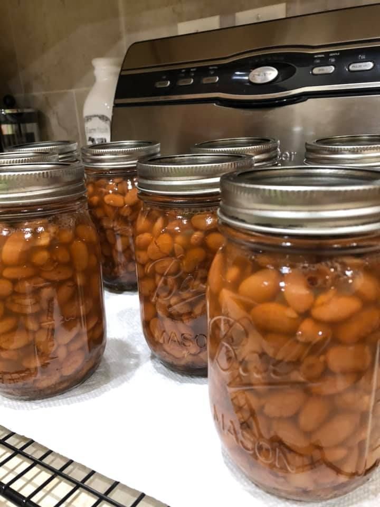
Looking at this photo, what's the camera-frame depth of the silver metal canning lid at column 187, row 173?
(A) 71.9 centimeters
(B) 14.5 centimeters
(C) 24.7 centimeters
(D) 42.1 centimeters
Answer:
D
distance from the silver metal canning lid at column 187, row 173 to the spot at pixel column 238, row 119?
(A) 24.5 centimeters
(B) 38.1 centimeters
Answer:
A
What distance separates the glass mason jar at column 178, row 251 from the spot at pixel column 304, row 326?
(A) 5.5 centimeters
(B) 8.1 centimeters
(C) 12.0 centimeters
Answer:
C
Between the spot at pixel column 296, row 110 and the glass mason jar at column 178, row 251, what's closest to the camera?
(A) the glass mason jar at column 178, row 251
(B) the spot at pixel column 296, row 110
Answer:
A
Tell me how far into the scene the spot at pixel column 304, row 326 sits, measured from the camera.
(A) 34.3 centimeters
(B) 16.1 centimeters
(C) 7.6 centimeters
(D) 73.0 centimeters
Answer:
A
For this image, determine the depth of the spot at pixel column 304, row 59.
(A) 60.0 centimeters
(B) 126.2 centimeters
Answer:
A
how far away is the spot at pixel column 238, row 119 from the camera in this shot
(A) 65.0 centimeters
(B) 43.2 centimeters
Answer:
A
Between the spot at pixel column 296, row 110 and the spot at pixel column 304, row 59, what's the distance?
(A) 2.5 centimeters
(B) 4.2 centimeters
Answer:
B
